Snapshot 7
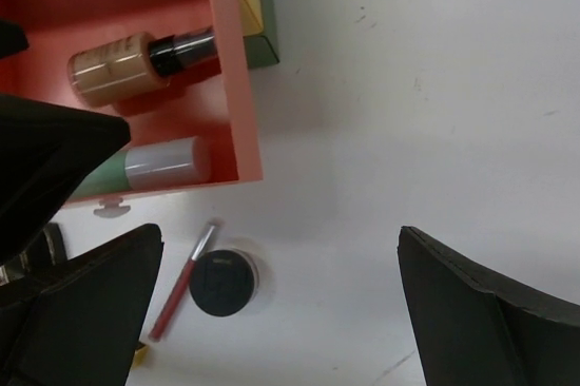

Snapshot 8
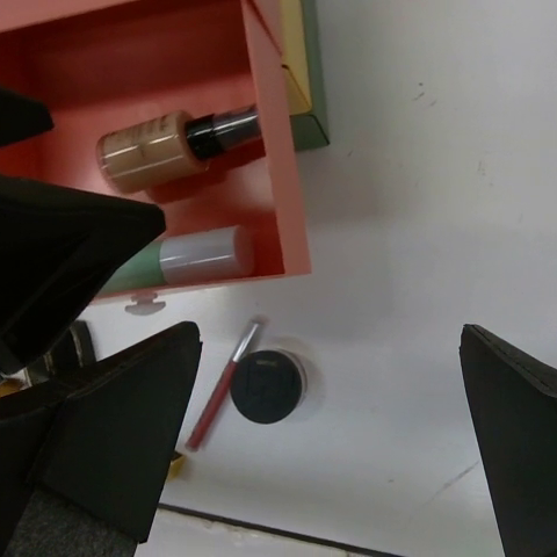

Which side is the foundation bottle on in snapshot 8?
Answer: left
